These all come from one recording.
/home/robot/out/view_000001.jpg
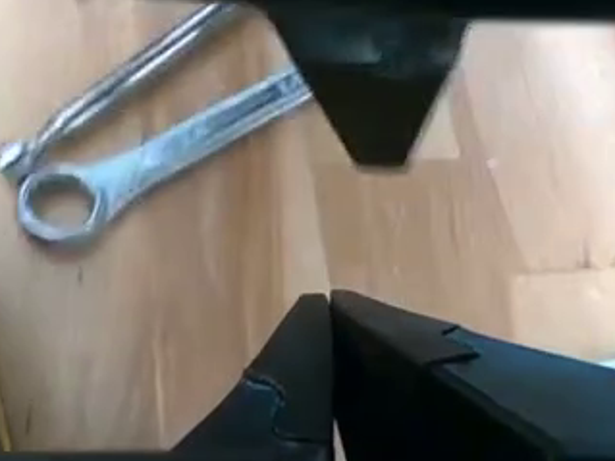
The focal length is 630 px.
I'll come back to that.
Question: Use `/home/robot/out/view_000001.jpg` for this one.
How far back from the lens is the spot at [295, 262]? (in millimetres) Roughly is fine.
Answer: 155 millimetres.

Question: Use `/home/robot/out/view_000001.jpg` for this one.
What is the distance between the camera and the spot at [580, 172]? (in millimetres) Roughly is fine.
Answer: 184 millimetres.

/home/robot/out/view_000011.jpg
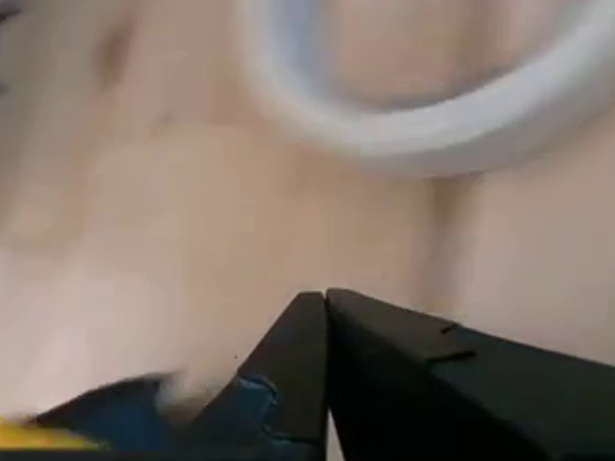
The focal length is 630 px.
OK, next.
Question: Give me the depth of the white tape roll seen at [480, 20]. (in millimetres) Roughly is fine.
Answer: 144 millimetres.

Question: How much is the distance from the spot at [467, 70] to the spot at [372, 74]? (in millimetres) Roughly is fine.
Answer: 24 millimetres.

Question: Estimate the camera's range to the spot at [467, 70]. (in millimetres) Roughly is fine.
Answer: 143 millimetres.

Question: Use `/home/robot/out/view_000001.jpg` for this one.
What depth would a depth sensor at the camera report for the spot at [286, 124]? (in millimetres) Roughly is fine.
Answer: 168 millimetres.

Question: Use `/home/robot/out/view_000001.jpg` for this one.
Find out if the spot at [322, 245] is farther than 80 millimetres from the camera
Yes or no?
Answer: Yes.

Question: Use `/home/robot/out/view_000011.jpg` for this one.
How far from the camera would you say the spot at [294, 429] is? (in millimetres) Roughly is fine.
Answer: 62 millimetres.

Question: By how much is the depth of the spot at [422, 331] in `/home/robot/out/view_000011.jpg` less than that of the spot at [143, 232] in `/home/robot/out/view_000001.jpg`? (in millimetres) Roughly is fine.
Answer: 65 millimetres.

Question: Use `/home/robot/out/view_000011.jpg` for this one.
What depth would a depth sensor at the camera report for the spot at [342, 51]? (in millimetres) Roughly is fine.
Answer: 163 millimetres.

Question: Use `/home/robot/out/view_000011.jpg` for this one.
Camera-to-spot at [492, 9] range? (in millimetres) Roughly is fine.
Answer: 142 millimetres.

